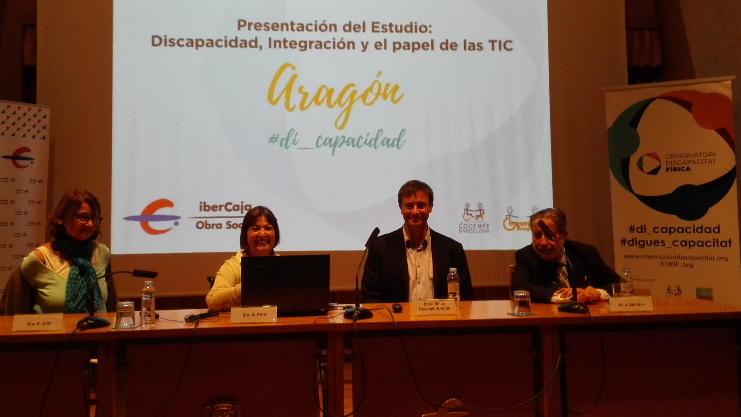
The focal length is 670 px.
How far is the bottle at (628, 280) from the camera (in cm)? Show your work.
Edge pixels: (627, 267), (627, 296)
Actual span: about 13.9 cm
Apparent span = 296 - 267 = 29 px
Distance from the camera = focal length * actual span / apparent span = 670 * 13.9 / 29 = 321.1 cm
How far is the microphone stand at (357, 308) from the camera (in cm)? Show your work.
Edge pixels: (375, 226), (367, 318)
Actual span: about 40.7 cm
Apparent span = sqrt((375 - 367)^2 + (318 - 226)^2) = 92 px
Distance from the camera = focal length * actual span / apparent span = 670 * 40.7 / 92 = 296.4 cm
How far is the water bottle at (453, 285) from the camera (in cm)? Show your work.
Edge pixels: (455, 268), (457, 308)
Actual span: about 19.2 cm
Apparent span = sqrt((457 - 455)^2 + (308 - 268)^2) = 40 px
Distance from the camera = focal length * actual span / apparent span = 670 * 19.2 / 40 = 321.6 cm
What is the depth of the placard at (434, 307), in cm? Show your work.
Edge pixels: (411, 308), (456, 306)
Actual span: about 20.4 cm
Apparent span = sqrt((456 - 411)^2 + (308 - 306)^2) = 45 px
Distance from the camera = focal length * actual span / apparent span = 670 * 20.4 / 45 = 303.7 cm
